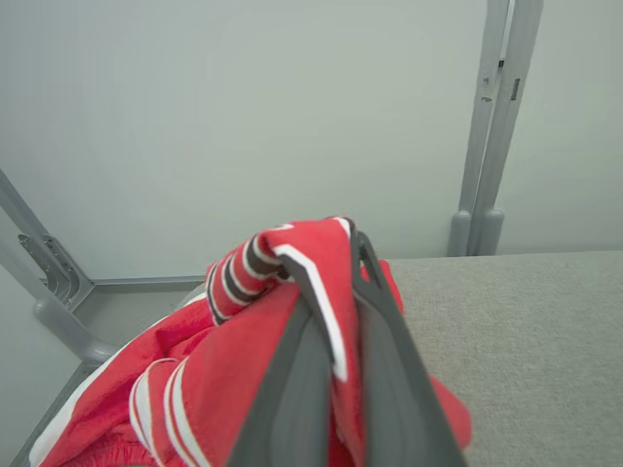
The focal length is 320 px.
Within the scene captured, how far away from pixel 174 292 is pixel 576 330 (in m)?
0.894

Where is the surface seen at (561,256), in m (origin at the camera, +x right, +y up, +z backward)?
(0.312, -0.029, -0.368)

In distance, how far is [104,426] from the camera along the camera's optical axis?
264mm

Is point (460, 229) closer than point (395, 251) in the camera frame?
Yes

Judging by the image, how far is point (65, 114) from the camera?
622mm

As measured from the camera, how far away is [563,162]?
1.771ft

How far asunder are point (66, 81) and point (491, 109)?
0.756 meters

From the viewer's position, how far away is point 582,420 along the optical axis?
21.8cm

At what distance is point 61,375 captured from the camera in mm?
664

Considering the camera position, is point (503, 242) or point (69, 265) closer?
point (503, 242)

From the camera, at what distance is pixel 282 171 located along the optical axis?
64.1 cm

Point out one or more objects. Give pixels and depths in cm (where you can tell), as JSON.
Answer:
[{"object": "red fabric", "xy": [310, 259]}, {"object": "slanted grey frame bar", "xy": [6, 192], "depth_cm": 74.2}]

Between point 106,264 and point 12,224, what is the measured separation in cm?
22.4

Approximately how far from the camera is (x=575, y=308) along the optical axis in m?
0.292

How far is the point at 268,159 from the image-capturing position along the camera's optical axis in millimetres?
628

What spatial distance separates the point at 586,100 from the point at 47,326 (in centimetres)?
105.5

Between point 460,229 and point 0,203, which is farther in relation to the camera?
point 0,203

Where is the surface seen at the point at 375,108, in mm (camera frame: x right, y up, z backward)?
(112, 217, -536)
